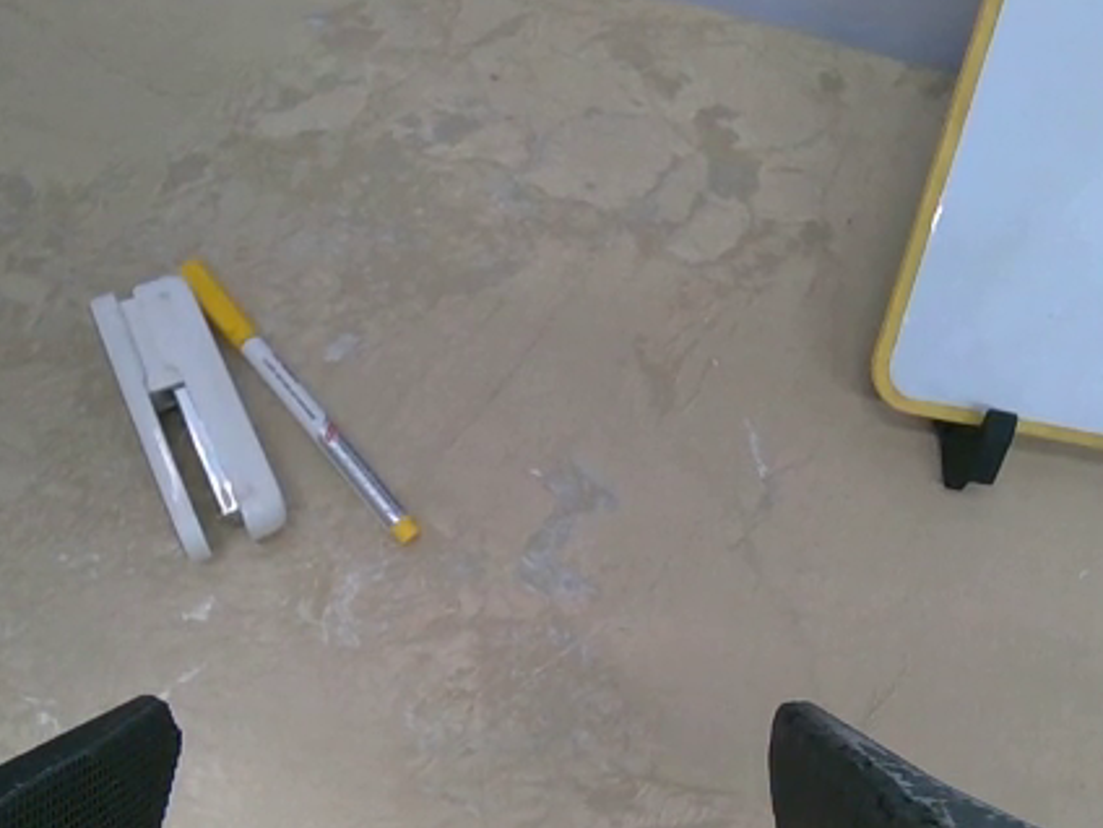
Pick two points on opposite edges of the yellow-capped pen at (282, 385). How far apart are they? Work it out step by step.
Physical span ≈ 14.1 cm
Edge pixels: (184, 264), (409, 541)
Span in the image = √((409 − 184)² + (541 − 264)²) = 357 px
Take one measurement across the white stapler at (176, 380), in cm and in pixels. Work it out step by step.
Physical span ≈ 9.2 cm
Edge pixels: (139, 286), (230, 517)
Span in the image = √((230 − 139)² + (517 − 286)²) = 248 px
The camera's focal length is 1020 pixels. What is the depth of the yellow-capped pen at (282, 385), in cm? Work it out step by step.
Distance = focal length × physical span ÷ span in the image = 1020 × 14.1 ÷ 357 = 40.3 cm
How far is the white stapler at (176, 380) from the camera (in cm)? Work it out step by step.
Distance = focal length × physical span ÷ span in the image = 1020 × 9.2 ÷ 248 = 37.8 cm
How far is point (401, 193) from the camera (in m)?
0.430
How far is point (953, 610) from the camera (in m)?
0.435
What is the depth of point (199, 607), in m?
0.382
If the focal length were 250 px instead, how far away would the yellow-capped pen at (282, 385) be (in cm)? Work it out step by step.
Distance = focal length × physical span ÷ span in the image = 250 × 14.1 ÷ 357 = 9.9 cm
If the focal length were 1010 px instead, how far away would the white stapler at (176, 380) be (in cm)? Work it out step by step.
Distance = focal length × physical span ÷ span in the image = 1010 × 9.2 ÷ 248 = 37.5 cm
